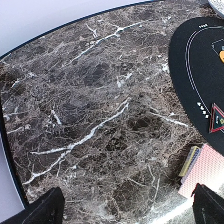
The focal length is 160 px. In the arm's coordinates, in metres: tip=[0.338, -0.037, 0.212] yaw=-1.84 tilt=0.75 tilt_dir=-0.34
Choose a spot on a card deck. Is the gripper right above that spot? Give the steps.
Card deck: at (208, 168)
Where the gripper would land: (121, 176)
Offset right in the image ≈ 0.161 m
Offset up in the image ≈ 0.004 m
Image right, in the arm's axes = (cos(yaw), sin(yaw)) = (cos(-1.84), sin(-1.84)) = (-0.266, -0.964)
Image up, in the arm's axes = (-sin(yaw), cos(yaw)) = (0.964, -0.266)
Move = offset right · image right + offset up · image up = 0.161 · (-0.266, -0.964) + 0.004 · (0.964, -0.266) = (-0.039, -0.156) m
Target = tip + move = (0.338, -0.037) + (-0.039, -0.156) = (0.299, -0.193) m
Distance to move = √((-0.039)² + (-0.156)²) = 0.161 m
Lined up (within 0.02 m)? 0.161 ≥ 0.02, so no
